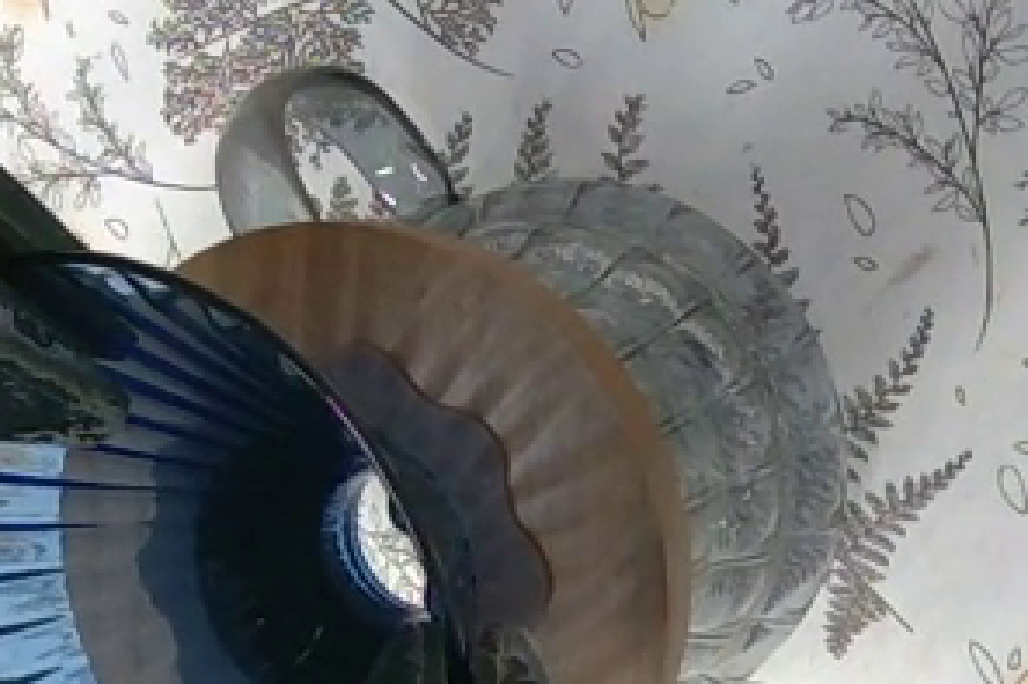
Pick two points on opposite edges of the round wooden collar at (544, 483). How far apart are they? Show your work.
Physical size ≈ 7.4 cm
Opposite edges: (320, 222), (682, 643)
Apparent size = √((682 - 320)² + (643 - 222)²) = 555 px
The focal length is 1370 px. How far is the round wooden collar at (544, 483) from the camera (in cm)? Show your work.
Distance from the camera = focal length × physical size / apparent size = 1370 × 7.4 / 555 = 18.3 cm
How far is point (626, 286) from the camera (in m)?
0.238
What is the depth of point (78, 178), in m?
0.332
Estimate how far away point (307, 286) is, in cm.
18.7
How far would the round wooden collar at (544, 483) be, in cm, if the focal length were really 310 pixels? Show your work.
Distance from the camera = focal length × physical size / apparent size = 310 × 7.4 / 555 = 4.1 cm
